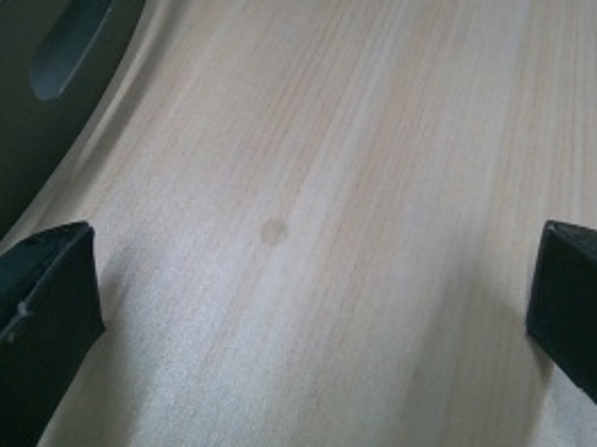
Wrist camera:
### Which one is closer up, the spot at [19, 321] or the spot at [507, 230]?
spot at [19, 321]

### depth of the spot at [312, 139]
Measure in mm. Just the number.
122

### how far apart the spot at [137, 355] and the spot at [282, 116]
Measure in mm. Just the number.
66

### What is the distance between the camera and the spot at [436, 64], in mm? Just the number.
136

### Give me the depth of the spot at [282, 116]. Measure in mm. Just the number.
125

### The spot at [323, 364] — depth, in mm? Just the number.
98

